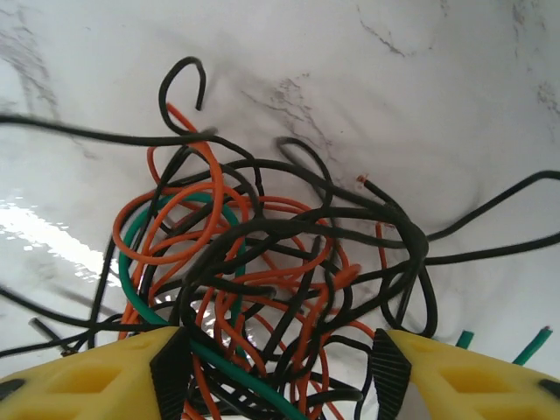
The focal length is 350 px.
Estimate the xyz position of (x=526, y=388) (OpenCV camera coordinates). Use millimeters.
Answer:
(44, 32, 62)

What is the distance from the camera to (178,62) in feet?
0.360

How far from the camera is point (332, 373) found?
14.2cm

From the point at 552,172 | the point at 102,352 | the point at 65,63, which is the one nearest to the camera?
the point at 102,352

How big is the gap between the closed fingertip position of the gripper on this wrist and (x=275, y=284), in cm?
2.7

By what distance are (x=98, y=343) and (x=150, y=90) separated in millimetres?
93

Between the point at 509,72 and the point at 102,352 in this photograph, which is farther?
the point at 509,72

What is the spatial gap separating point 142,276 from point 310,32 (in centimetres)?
9.9

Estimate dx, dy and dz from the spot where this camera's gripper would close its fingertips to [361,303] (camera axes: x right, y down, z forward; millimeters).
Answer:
(32, 0, 43)

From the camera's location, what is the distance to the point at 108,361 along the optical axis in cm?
7.2

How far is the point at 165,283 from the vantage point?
0.124m

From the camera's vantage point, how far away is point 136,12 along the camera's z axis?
4.16 inches

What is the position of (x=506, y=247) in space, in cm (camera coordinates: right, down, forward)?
(9.2, 1.4, 13.9)

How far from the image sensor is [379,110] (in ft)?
0.397

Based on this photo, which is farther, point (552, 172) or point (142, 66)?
point (552, 172)

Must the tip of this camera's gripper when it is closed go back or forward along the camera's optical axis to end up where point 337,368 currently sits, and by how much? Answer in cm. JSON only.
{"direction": "forward", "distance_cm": 4.9}

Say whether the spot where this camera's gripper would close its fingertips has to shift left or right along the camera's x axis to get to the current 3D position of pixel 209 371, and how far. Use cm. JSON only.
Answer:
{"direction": "left", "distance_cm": 2.1}

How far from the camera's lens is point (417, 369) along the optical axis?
68 mm

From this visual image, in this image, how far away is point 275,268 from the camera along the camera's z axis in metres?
0.126

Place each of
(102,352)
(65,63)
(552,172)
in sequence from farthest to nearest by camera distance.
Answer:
(552,172)
(65,63)
(102,352)

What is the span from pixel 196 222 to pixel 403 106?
0.271ft

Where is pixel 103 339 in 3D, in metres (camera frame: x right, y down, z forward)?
(-0.066, 0.047, 0.127)

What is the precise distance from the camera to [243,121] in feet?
0.382

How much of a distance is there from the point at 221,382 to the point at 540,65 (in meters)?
0.154

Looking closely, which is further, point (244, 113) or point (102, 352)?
point (244, 113)

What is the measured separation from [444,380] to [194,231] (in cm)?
8.3
